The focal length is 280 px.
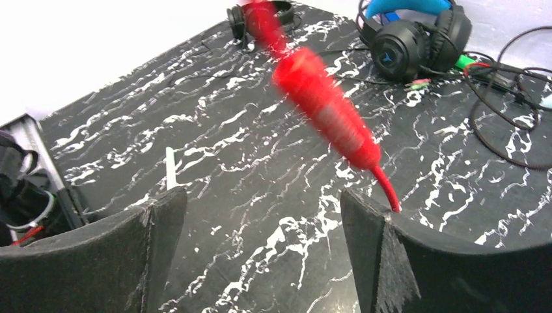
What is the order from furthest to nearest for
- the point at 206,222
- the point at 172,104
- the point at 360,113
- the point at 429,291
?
the point at 172,104
the point at 360,113
the point at 206,222
the point at 429,291

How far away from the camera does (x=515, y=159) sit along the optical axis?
1.266 feet

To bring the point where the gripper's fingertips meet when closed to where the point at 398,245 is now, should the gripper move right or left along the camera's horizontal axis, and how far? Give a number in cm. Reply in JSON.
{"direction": "right", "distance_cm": 4.3}

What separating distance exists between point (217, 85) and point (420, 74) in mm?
397

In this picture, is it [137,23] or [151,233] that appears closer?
[151,233]

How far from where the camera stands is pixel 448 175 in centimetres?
38.5

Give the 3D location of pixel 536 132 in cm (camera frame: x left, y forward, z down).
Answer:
(-38.1, 40.9, -3.9)

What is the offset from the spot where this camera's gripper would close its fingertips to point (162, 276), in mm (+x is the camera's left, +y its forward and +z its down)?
(40, -32, 31)

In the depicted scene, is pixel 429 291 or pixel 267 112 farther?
pixel 267 112

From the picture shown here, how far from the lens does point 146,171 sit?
18.47 inches

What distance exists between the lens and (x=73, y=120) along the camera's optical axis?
589mm

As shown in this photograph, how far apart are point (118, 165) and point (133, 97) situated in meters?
0.197

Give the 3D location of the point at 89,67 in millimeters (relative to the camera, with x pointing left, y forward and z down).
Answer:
(429, 641, -211)

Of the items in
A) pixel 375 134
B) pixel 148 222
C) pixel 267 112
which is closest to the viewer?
pixel 148 222

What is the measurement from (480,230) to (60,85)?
2.688 ft

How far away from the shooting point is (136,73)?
2.211 ft

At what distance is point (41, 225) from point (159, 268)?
433mm

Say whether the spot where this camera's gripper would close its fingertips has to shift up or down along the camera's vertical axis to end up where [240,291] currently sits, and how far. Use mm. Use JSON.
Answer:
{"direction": "down", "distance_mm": 136}

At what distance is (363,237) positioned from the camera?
4.38 inches

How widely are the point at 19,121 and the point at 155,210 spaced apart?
732 millimetres

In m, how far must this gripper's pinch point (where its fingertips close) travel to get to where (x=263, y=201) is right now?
0.255

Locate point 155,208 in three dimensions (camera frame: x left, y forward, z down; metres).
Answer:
(0.047, 0.110, 0.019)

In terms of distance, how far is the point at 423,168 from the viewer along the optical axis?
397 mm

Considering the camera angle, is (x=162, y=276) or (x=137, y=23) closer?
(x=162, y=276)

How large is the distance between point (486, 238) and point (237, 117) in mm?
410

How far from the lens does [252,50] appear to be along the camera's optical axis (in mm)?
664

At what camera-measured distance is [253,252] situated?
0.356 metres
